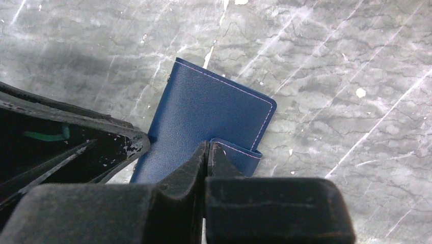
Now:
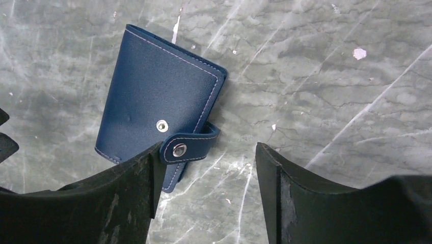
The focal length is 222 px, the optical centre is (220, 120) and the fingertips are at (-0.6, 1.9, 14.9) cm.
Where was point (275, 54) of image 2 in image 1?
[296, 88]
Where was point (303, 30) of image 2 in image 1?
[320, 71]
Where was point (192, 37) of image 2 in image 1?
[223, 67]
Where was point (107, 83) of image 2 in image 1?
[123, 103]
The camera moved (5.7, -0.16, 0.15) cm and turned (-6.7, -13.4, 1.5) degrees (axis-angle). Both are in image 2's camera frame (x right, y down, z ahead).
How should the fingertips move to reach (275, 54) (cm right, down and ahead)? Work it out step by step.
Match in image 1: (296, 88)
Lens distortion: small
Without the rotation = (296, 88) rotated by (6.7, 13.4, -1.5) degrees = (362, 52)
Shift in x = 362 - 275 = 87 px
Pixels from centre = 362 - 220 = 142 px
Depth = (focal length * move right - pixels from centre * move ahead) / shift = (222 * 5.7 - 142 * 0.15) / 87 = (1265.4 - 21.3) / 87 = 1244.1 / 87 = 14.3 cm
Right of the camera = (x - centre x) * depth / focal length = (275 - 220) * 14.3 / 222 = 3.5 cm
Down from the camera = (y - centre y) * depth / focal length = (54 - 120) * 14.3 / 222 = -4.3 cm
From the fingertips = (right, down, depth) - fingertips = (3.5, -4.3, 14.3) - (-0.6, 1.9, 14.9) = (4.1, -6.2, -0.6) cm
Is that point where the fingertips would close? no
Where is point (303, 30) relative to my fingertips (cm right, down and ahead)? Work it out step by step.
Match in image 1: (320, 71)
Lens distortion: small
Without the rotation = (320, 71) rotated by (6.7, 13.4, -1.5) degrees = (395, 29)
Shift in x = 395 - 303 = 92 px
Pixels from centre = 395 - 220 = 175 px
Depth = (focal length * move right - pixels from centre * move ahead) / shift = (222 * 5.7 - 175 * 0.15) / 92 = (1265.4 - 26.25) / 92 = 1239.15 / 92 = 13.5 cm
Right of the camera = (x - centre x) * depth / focal length = (303 - 220) * 13.5 / 222 = 5.0 cm
Down from the camera = (y - centre y) * depth / focal length = (30 - 120) * 13.5 / 222 = -5.5 cm
From the fingertips = (right, down, depth) - fingertips = (5.0, -5.5, 13.5) - (-0.6, 1.9, 14.9) = (5.6, -7.4, -1.4) cm
Is that point where the fingertips would close? no
